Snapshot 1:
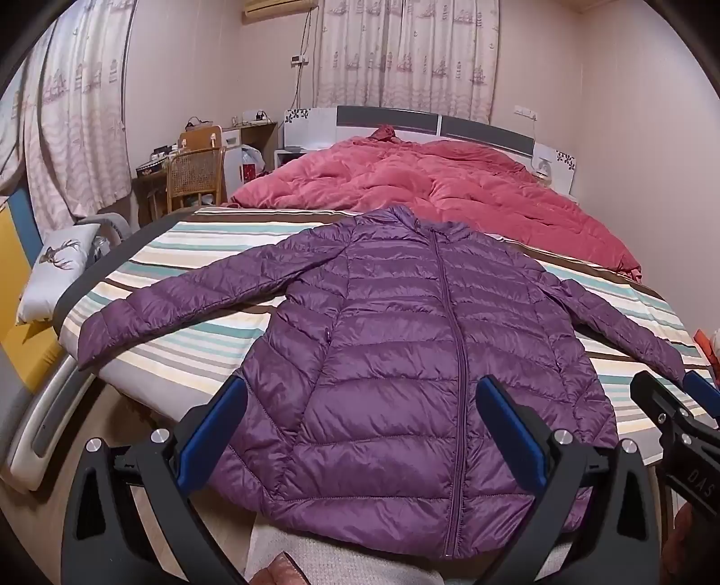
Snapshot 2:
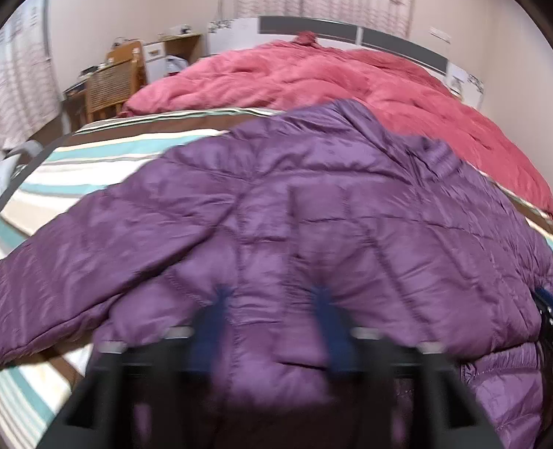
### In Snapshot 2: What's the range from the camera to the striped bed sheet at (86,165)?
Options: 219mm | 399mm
219mm

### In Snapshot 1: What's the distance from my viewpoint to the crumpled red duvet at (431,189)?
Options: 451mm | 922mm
922mm

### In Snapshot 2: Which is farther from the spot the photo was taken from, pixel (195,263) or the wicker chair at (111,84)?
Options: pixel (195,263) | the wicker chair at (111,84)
the wicker chair at (111,84)

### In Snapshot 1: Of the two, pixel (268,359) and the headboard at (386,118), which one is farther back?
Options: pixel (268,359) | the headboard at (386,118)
the headboard at (386,118)

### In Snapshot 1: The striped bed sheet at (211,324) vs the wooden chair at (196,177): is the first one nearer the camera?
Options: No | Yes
Yes

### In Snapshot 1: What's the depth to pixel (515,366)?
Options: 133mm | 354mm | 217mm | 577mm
217mm

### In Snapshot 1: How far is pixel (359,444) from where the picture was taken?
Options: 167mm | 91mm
167mm

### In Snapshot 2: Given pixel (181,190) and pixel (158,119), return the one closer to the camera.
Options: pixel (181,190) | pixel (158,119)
pixel (181,190)

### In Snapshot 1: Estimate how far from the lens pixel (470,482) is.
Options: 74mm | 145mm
145mm

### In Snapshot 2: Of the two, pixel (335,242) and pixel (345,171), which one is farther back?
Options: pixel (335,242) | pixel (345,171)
pixel (345,171)

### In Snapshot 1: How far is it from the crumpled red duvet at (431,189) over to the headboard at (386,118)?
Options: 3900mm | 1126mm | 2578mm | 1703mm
1703mm

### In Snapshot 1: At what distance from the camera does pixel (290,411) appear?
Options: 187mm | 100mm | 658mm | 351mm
187mm

